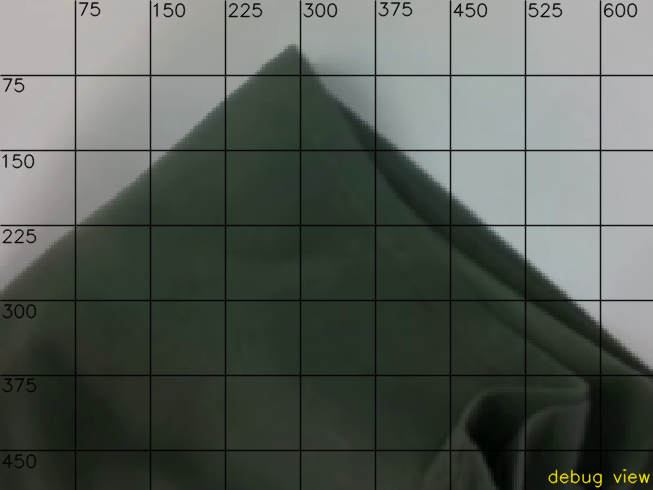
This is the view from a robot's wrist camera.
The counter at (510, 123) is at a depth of 286 millimeters.
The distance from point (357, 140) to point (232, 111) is 60 millimeters.
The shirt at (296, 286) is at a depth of 270 millimeters.
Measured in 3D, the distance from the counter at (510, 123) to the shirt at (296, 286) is 124 millimeters.
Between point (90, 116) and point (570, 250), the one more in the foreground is point (570, 250).
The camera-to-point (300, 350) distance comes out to 264 millimeters.
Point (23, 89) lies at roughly 329 millimeters from the camera.
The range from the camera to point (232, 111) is 290 millimeters.
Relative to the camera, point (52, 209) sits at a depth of 311 millimeters.
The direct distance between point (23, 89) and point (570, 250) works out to 285 millimeters.
